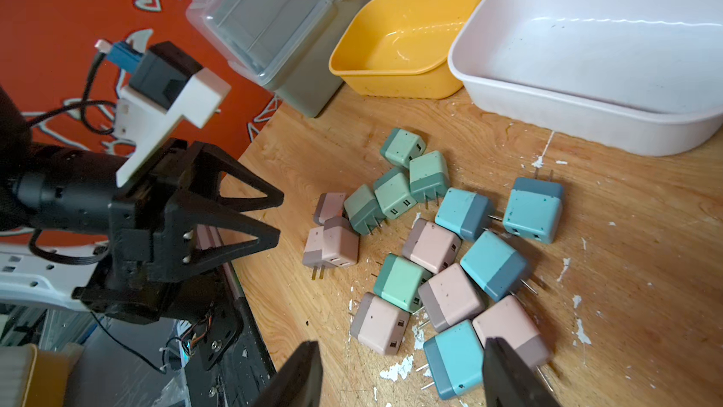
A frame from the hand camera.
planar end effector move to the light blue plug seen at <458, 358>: Right by 4.0 centimeters; down by 10.5 centimeters
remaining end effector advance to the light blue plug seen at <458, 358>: 7.2 centimeters
